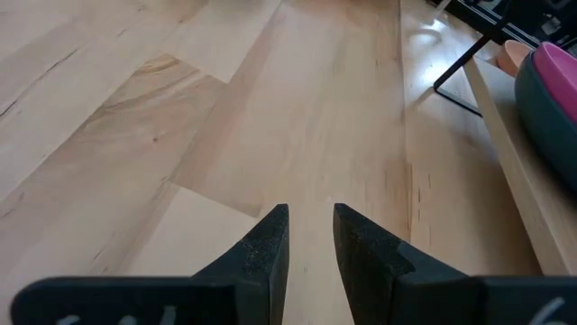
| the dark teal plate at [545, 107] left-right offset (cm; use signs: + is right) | 14.8 |
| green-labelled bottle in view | no |
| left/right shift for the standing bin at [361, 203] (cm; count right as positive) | standing bin not found |
